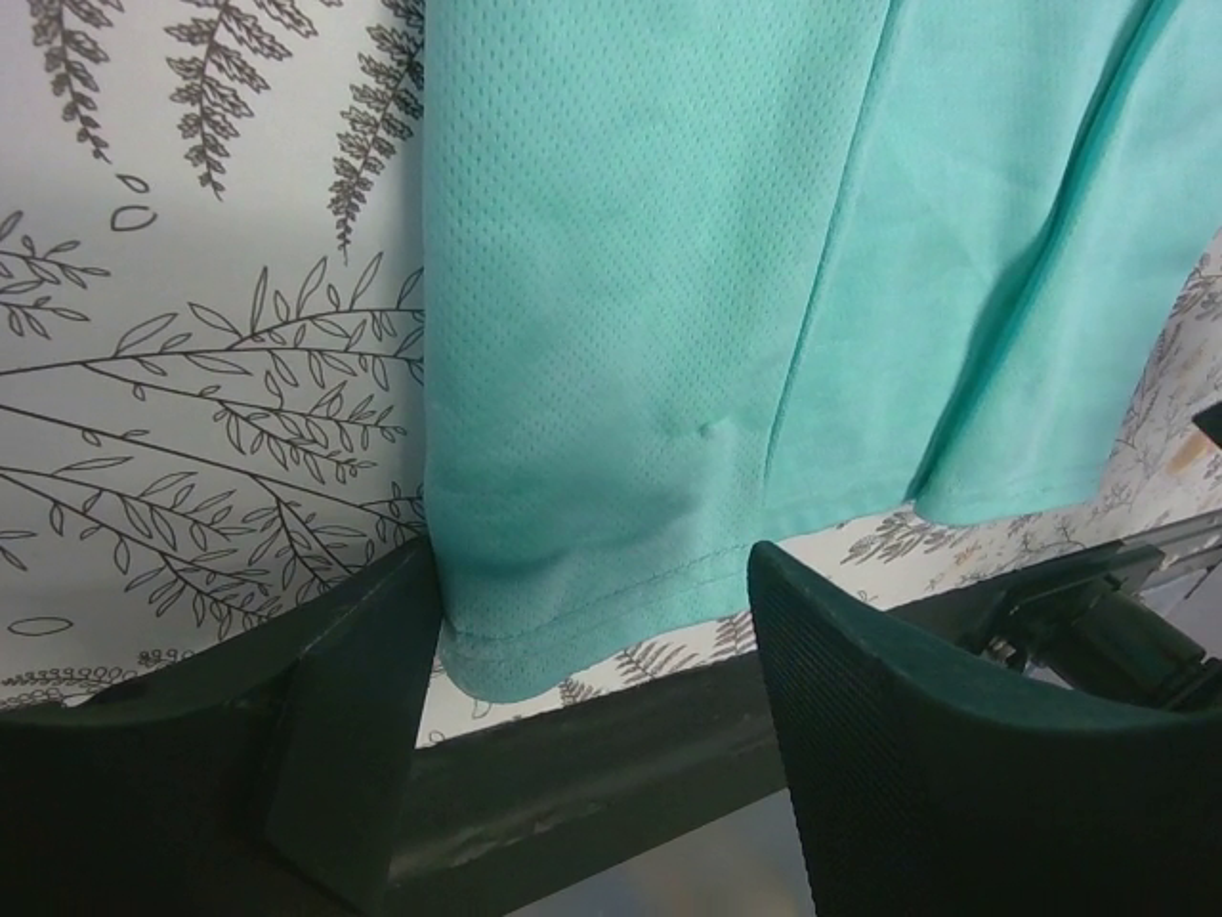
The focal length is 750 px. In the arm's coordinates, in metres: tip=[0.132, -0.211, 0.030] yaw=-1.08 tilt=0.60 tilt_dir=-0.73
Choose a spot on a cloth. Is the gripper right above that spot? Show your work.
Cloth: pixel (783, 266)
Spot straight below the gripper: (589, 555)
Gap right in the image ≈ 0.045 m
Gap up in the image ≈ 0.050 m
Image right, in the arm's axes = (cos(yaw), sin(yaw)) = (cos(-1.08), sin(-1.08)) = (0.471, -0.882)
Image up, in the arm's axes = (-sin(yaw), cos(yaw)) = (0.882, 0.471)
Move = gap right · image right + gap up · image up = 0.045 · (0.471, -0.882) + 0.050 · (0.882, 0.471) = (0.065, -0.016) m
New position = tip + move = (0.132, -0.211) + (0.065, -0.016) = (0.197, -0.227) m
Distance to move = √(0.065² + (-0.016)²) = 0.067 m
Lined up (within 0.02 m)? 0.067 ≥ 0.02, so no
